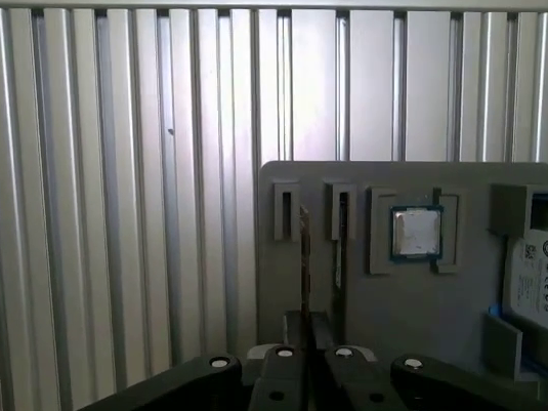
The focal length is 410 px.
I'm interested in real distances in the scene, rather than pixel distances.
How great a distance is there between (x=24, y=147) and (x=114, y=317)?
12.8 cm

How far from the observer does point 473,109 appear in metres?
0.28

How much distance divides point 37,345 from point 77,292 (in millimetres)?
48

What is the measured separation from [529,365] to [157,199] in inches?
10.30

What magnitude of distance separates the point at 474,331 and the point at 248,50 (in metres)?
0.25

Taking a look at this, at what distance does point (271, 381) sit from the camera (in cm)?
9.3

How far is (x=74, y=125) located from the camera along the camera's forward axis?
264 millimetres

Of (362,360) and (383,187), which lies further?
(383,187)

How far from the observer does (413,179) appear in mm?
267

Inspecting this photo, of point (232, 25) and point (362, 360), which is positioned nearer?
point (362, 360)

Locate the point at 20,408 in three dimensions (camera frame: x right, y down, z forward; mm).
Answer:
(-178, 143, 280)

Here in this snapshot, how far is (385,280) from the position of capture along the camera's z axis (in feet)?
0.90

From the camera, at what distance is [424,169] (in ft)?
0.88

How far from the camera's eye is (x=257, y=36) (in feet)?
0.88

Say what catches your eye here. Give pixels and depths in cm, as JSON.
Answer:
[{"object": "square silver processor chip", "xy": [416, 234], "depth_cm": 26.3}, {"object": "ram", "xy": [339, 245], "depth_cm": 26.7}]

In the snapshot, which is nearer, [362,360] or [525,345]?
[362,360]

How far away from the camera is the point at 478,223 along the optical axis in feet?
0.90

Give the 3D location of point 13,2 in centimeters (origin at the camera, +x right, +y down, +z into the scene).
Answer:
(-16.3, -12.7, 25.5)
